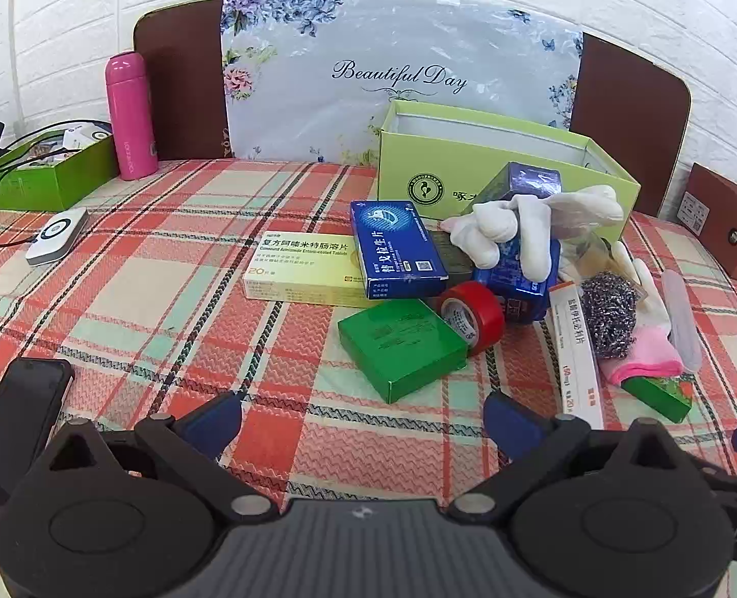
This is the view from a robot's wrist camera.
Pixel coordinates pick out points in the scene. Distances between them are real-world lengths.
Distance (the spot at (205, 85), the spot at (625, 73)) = 598 millimetres
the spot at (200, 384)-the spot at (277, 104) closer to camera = the spot at (200, 384)
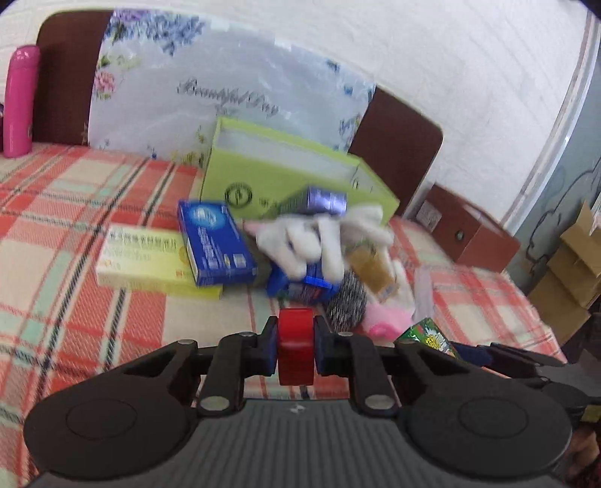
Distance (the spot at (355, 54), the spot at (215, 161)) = 341 millimetres
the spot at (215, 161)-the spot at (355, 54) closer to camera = the spot at (215, 161)
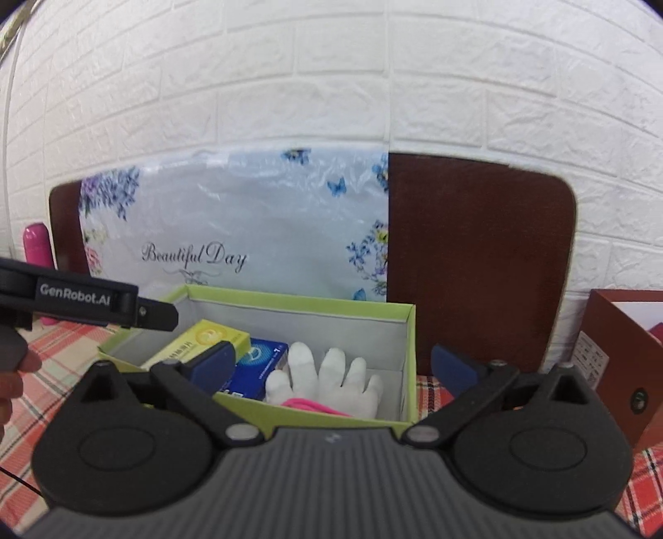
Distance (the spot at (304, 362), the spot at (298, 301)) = 66 millimetres
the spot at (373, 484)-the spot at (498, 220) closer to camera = the spot at (373, 484)
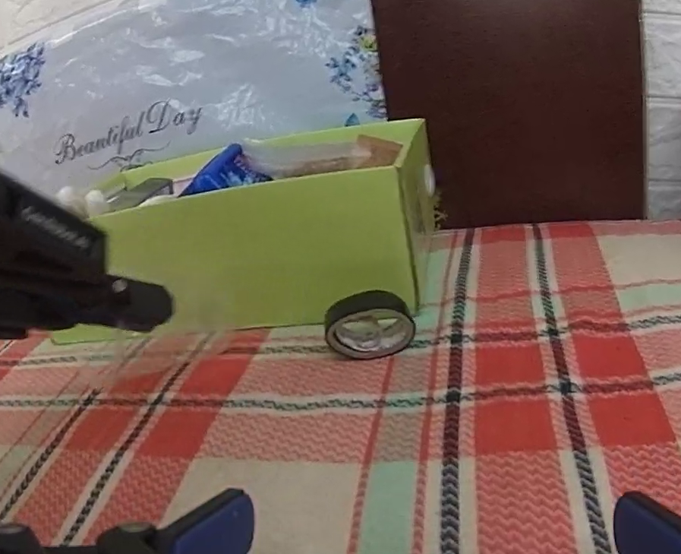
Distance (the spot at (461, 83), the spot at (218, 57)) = 202 millimetres
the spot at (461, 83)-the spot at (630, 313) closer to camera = the spot at (630, 313)
